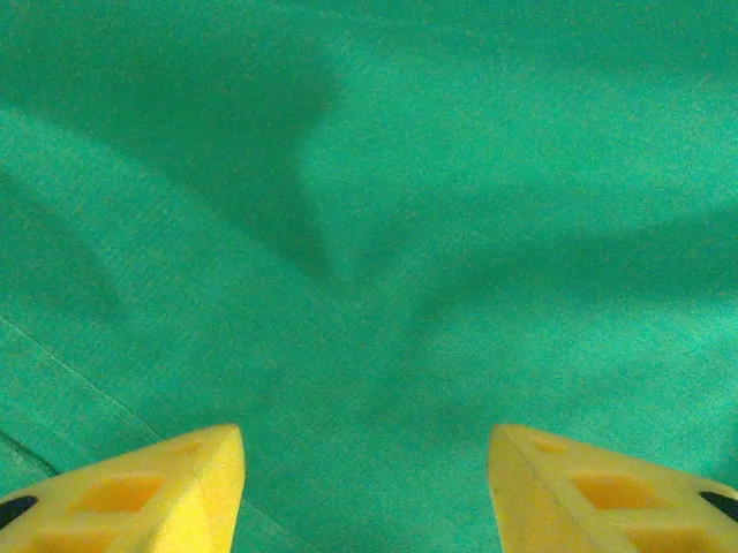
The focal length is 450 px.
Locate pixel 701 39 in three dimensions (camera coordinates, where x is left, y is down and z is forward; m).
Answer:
(-0.075, -0.053, 0.099)

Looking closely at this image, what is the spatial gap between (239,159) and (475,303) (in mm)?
63

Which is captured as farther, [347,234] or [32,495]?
[347,234]

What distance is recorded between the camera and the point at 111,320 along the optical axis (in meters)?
0.102

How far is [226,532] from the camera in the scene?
8.3 centimetres

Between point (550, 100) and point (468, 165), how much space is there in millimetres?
22

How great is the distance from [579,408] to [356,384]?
5.7cm

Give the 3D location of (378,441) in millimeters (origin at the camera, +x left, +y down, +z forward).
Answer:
(-4, 41, 113)

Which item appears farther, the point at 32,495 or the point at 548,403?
the point at 548,403

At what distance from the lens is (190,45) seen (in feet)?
0.302

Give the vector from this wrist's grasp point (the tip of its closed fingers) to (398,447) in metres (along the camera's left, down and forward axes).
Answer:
(-0.008, 0.007, 0.021)

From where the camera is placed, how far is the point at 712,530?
56 millimetres

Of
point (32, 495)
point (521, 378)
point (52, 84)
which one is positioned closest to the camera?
point (32, 495)

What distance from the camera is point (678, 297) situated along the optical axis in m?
0.111

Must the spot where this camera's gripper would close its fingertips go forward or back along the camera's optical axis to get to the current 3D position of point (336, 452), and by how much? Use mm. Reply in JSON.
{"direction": "forward", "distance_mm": 20}

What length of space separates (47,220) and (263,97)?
5.4 centimetres

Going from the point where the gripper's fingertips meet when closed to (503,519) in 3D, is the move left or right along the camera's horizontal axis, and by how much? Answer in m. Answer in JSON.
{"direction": "right", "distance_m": 0.026}

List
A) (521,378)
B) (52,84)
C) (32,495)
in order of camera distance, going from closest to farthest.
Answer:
(32,495)
(52,84)
(521,378)

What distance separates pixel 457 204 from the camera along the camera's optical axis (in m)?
0.103

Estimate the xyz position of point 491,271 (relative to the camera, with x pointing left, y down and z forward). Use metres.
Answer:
(-0.031, -0.002, 0.107)

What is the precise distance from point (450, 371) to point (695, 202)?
7.1 centimetres

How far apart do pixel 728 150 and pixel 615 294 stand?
0.041 metres

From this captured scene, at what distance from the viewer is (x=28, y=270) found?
9.9cm

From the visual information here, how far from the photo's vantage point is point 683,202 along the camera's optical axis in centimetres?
10.6

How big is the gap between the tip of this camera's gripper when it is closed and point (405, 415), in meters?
0.022

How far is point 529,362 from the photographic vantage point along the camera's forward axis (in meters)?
0.111
